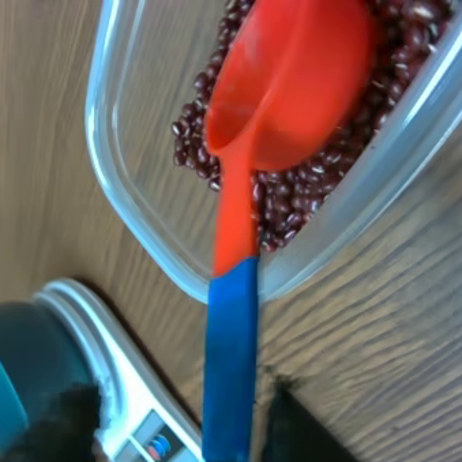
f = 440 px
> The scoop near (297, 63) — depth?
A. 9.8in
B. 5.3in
B
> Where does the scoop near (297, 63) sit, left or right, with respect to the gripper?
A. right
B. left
A
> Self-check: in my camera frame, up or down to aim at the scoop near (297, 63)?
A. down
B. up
B
